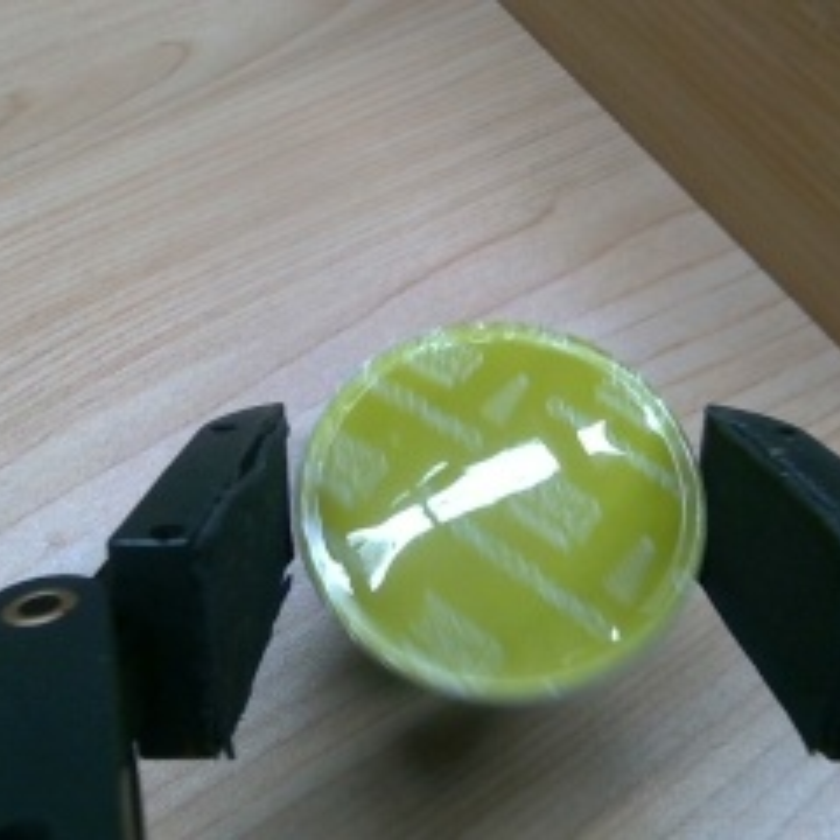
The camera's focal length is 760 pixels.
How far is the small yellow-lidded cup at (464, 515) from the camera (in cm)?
8.5
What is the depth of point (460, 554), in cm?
8.1
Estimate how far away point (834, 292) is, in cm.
14.9
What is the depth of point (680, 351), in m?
0.154
